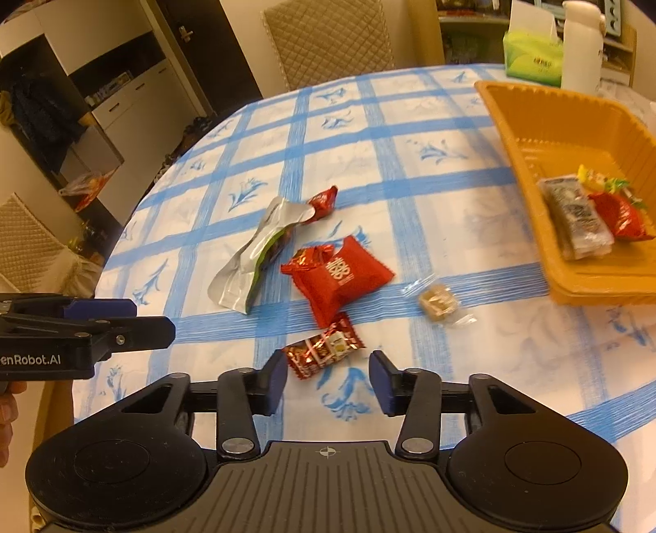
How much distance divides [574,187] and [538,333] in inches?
5.61

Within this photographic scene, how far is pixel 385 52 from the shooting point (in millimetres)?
872

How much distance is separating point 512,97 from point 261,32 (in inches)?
47.84

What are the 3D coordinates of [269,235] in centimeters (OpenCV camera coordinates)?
(-4.9, -4.1, 25.5)

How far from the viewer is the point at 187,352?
239 millimetres

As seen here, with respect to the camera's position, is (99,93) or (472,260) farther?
(99,93)

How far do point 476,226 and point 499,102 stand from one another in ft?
0.549

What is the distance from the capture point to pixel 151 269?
32.0 centimetres

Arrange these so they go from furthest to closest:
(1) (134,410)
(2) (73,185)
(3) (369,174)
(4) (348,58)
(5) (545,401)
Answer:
1. (2) (73,185)
2. (4) (348,58)
3. (3) (369,174)
4. (5) (545,401)
5. (1) (134,410)

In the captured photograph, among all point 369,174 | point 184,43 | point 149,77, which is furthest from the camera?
point 184,43

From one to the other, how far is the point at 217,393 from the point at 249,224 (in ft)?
0.822

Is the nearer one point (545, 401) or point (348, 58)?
point (545, 401)

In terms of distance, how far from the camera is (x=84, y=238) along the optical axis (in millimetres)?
1617

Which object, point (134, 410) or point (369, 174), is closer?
point (134, 410)

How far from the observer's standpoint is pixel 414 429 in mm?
63

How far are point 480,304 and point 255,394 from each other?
168mm

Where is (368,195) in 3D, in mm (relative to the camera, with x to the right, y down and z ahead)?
(39, -84, 282)

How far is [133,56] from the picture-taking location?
174.0cm

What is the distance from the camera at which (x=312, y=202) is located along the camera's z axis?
272 millimetres

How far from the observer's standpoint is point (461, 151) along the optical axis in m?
0.289

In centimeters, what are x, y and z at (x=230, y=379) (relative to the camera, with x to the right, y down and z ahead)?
(-3.0, 3.0, 8.8)

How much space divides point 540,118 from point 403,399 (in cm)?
35.0

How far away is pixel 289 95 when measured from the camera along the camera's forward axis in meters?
0.513
